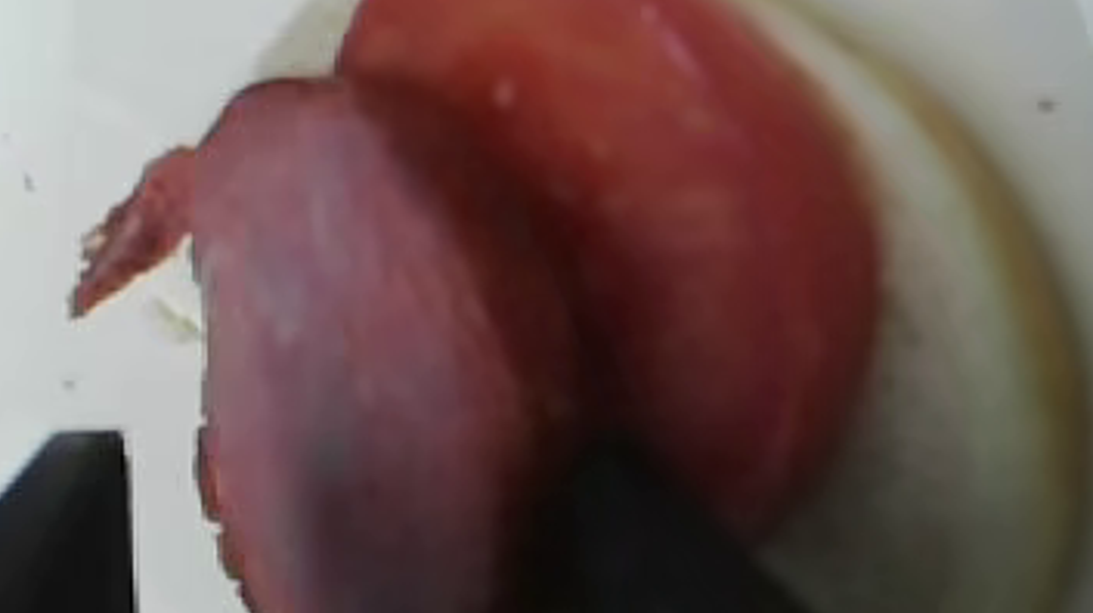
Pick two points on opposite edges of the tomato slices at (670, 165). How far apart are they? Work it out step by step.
Real size ≈ 2.4 cm
Edge pixels: (570, 249), (794, 64)
Apparent size = sqrt((794 - 570)^2 + (249 - 64)^2) = 291 px
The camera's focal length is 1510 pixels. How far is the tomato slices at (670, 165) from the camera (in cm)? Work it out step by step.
Depth = focal length * real size / apparent size = 1510 * 2.4 / 291 = 12.5 cm
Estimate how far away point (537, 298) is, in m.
0.12
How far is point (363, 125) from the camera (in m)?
0.12
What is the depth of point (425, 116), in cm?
12.6
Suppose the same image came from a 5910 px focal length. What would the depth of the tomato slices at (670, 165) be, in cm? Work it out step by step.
Depth = focal length * real size / apparent size = 5910 * 2.4 / 291 = 48.7 cm
